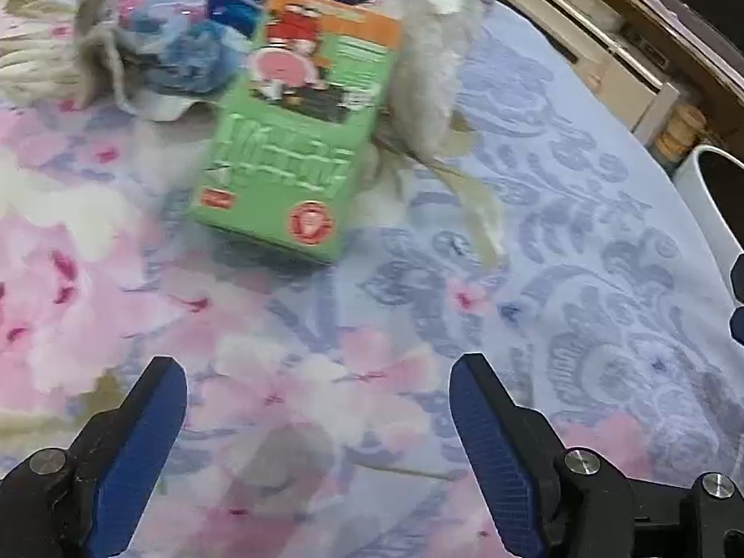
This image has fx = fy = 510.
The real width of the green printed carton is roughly 48 mm.
